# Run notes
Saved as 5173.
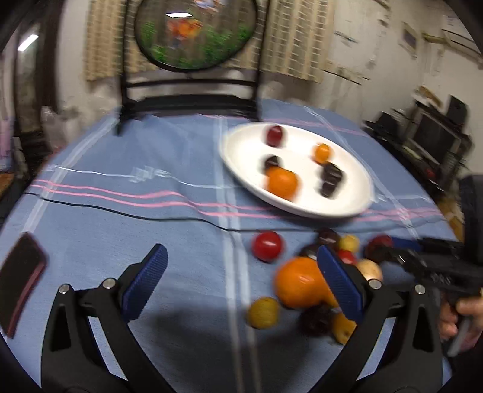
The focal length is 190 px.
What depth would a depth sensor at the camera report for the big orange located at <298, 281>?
5.0 inches.
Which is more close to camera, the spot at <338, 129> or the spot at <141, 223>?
The spot at <141, 223>.
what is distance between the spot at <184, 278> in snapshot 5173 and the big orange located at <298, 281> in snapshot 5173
4.0 inches.
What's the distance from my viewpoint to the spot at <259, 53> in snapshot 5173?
14.3 inches.
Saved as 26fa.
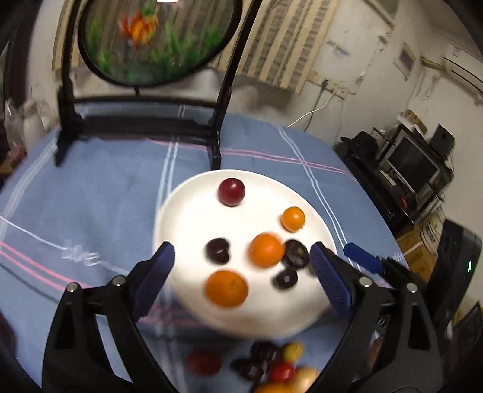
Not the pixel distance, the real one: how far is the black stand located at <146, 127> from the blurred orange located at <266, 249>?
12.4 inches.
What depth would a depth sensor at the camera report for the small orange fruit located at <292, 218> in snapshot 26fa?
10.8 inches.
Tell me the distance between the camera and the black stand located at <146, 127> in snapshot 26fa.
12.7 inches.
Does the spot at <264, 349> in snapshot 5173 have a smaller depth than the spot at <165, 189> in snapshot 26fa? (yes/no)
Yes.
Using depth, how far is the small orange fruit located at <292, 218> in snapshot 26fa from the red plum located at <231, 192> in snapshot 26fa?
4.0 inches.
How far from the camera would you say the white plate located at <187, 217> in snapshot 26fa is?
9.6 inches.
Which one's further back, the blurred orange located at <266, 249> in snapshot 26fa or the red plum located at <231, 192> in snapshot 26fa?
The red plum.
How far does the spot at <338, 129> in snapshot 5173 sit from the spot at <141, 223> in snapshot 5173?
21.2 inches.
